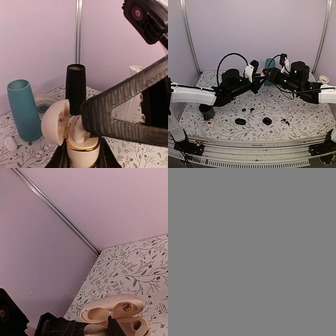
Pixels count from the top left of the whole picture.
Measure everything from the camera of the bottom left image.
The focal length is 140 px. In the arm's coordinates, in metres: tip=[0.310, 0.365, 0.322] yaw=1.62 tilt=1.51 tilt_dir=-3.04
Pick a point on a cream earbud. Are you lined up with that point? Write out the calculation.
Cream earbud: at (94, 332)
Spot straight below the gripper: (98, 328)
Error right in the image ≈ -0.004 m
Error up in the image ≈ -0.003 m
Image right, in the arm's axes = (cos(yaw), sin(yaw)) = (cos(1.62), sin(1.62)) = (-0.049, 0.999)
Image up, in the arm's axes = (-sin(yaw), cos(yaw)) = (-0.999, -0.049)
Move = error right · image right + error up · image up = -0.004 · (-0.049, 0.999) + (-0.003) · (-0.999, -0.049) = (0.003, -0.004) m
Target = tip + move = (0.310, 0.365) + (0.003, -0.004) = (0.313, 0.361) m
Length of the move = √(0.003² + (-0.004)²) = 0.005 m
Lined up (within 0.02 m)? 0.005 < 0.02, so yes
